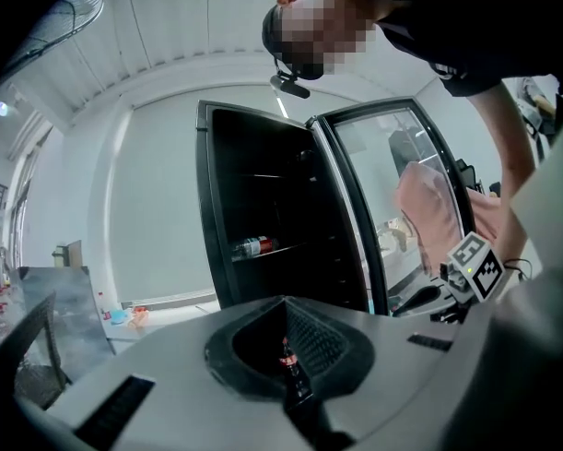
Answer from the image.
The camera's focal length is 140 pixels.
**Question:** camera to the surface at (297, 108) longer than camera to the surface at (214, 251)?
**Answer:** Yes.

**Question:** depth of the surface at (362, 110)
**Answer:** 327 millimetres.

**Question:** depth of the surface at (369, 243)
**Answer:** 330 millimetres.

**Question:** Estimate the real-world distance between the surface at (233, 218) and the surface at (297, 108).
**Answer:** 1646 millimetres.

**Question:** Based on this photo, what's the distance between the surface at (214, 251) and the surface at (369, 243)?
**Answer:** 362 millimetres.

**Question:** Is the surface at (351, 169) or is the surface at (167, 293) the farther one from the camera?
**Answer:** The surface at (167, 293).

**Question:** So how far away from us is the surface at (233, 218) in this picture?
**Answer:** 523 millimetres.

